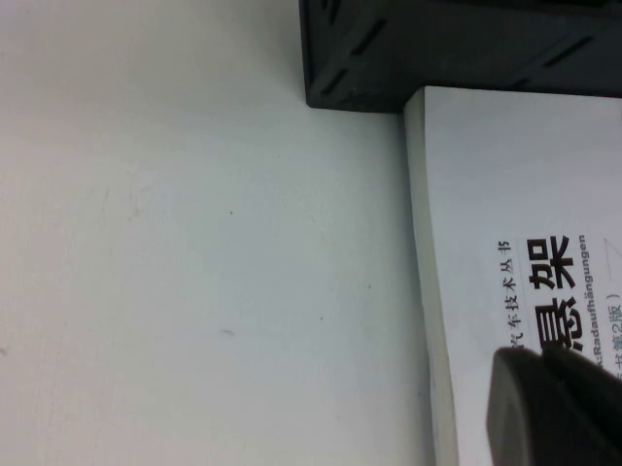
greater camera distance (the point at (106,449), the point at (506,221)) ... point at (506,221)
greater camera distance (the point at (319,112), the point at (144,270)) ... point at (319,112)
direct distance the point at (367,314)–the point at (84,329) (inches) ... 5
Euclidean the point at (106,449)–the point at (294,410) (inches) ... 3
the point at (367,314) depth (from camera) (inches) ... 11
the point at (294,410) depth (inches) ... 11
